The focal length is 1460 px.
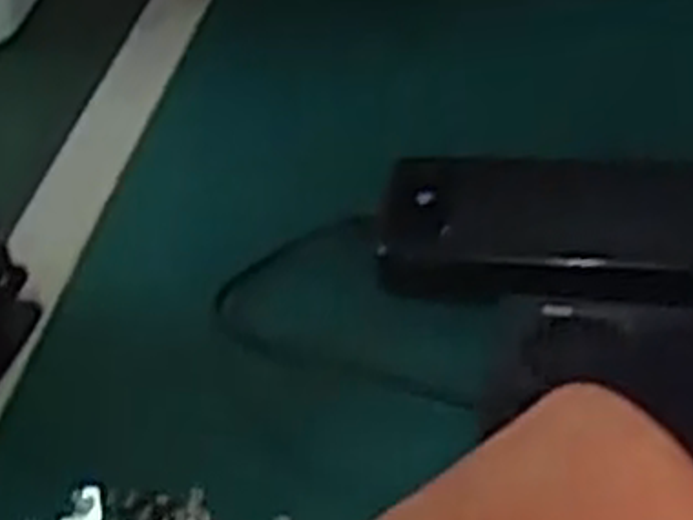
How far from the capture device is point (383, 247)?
0.595m

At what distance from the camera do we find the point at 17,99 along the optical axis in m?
0.869

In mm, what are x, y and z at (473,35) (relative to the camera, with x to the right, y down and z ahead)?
(73, -130, 857)

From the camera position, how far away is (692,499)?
1.078 ft

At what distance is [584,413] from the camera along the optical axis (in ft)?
1.114

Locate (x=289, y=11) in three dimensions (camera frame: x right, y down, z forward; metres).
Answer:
(-0.033, -0.144, 0.843)

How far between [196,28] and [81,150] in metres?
0.102

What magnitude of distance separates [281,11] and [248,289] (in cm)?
28.6

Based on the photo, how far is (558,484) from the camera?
329mm

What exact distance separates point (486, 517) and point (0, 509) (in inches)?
9.72

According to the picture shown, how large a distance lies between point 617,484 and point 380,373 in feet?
0.697

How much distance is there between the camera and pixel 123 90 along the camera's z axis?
2.531ft

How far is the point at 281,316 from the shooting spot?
1.940 feet

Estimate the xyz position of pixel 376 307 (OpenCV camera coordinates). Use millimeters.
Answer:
(12, 19, 596)

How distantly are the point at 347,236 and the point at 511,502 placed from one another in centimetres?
29.9

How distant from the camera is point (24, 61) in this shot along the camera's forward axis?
0.890 metres

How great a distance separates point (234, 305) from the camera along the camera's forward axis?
60.1 centimetres

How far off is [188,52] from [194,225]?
0.133 metres
